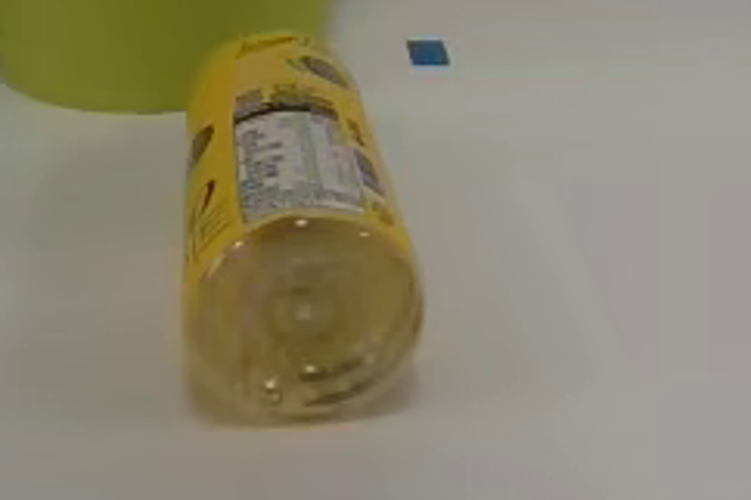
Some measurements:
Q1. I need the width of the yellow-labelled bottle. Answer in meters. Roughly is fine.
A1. 0.06 m

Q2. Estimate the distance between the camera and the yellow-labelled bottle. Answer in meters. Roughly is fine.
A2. 0.31 m

